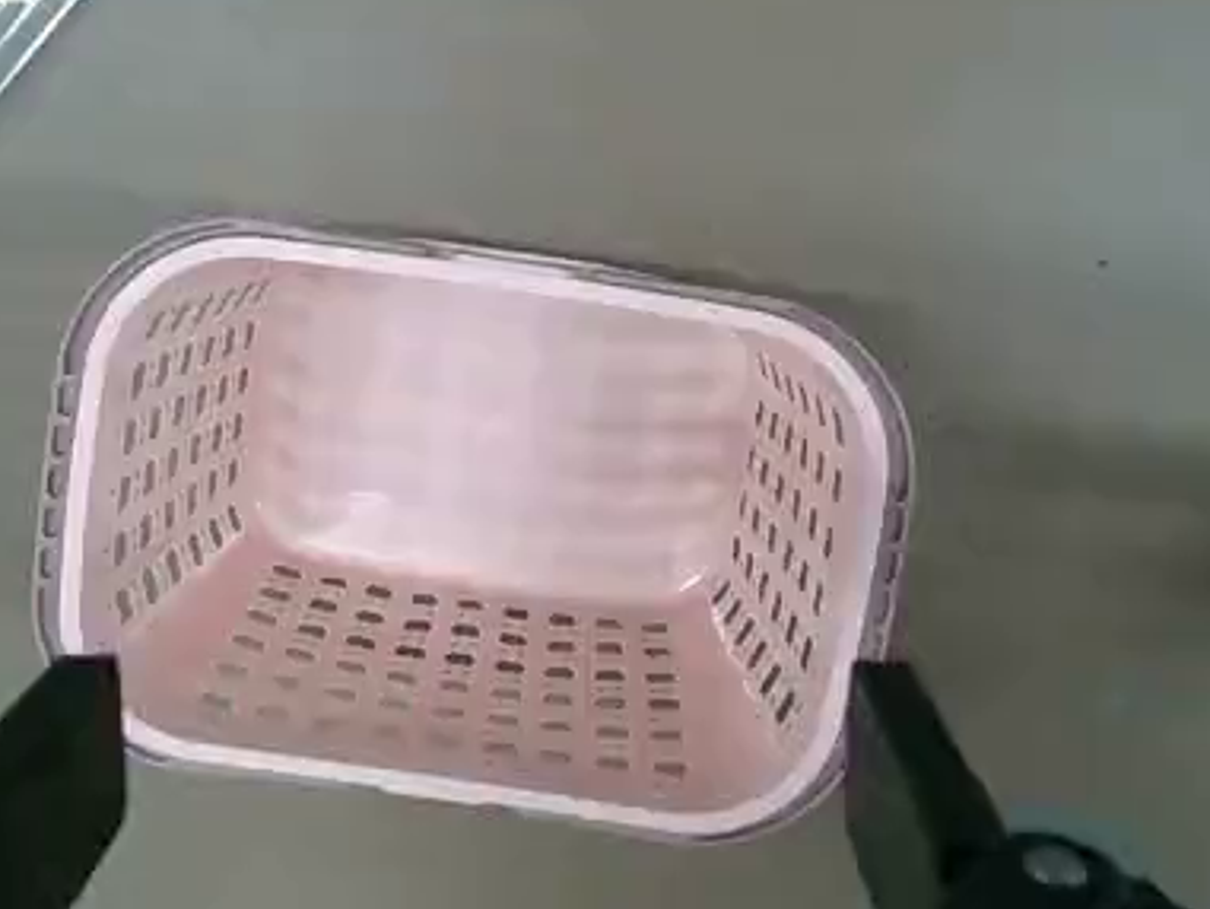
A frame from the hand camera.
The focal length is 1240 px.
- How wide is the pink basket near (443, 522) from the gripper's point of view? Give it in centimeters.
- Roughly 20.0 cm.
